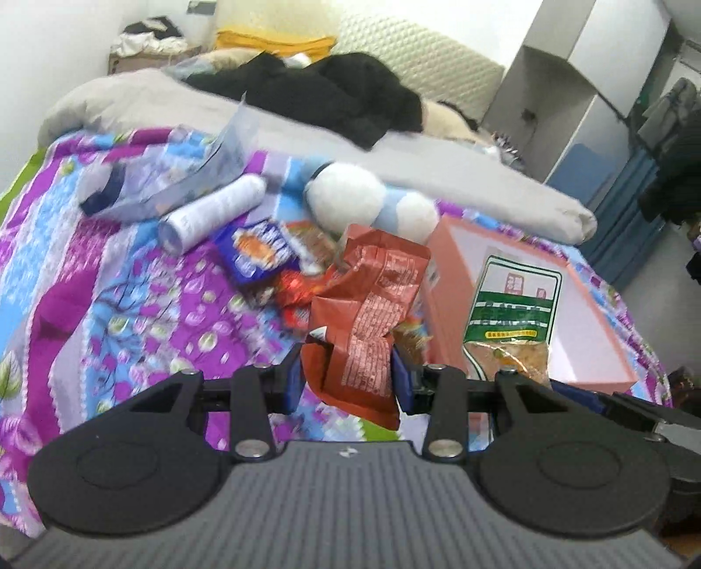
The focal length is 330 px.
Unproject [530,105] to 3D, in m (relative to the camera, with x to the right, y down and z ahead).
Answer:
(1.311, -1.228, 1.880)

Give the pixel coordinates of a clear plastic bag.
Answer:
[175,184]

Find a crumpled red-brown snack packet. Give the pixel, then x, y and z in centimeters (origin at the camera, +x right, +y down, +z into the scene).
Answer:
[373, 302], at (1.2, 1.4, 16.7)

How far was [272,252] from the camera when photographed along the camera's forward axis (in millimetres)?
419

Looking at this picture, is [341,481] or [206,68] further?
[206,68]

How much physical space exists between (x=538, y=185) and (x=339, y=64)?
0.867m

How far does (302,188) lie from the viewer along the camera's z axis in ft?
1.944

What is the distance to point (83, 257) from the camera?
1.039 ft

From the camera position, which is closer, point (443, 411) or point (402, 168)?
point (443, 411)

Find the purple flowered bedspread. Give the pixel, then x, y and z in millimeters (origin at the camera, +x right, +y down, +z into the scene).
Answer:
(110, 315), at (-256, 44, 280)

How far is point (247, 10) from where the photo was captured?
130.3cm

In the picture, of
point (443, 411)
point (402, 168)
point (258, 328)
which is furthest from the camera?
point (402, 168)

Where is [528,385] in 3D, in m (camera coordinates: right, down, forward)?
(0.054, 0.033, 0.084)

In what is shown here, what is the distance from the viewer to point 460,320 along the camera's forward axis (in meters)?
0.401

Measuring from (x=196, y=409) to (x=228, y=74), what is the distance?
2.872 feet

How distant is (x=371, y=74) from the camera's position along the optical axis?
88.1 centimetres

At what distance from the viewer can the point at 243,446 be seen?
0.061 m

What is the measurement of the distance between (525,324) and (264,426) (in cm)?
18.0

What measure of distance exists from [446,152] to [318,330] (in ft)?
3.186

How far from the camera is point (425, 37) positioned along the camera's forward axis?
5.068ft

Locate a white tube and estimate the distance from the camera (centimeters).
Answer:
(210, 215), 43.4 centimeters
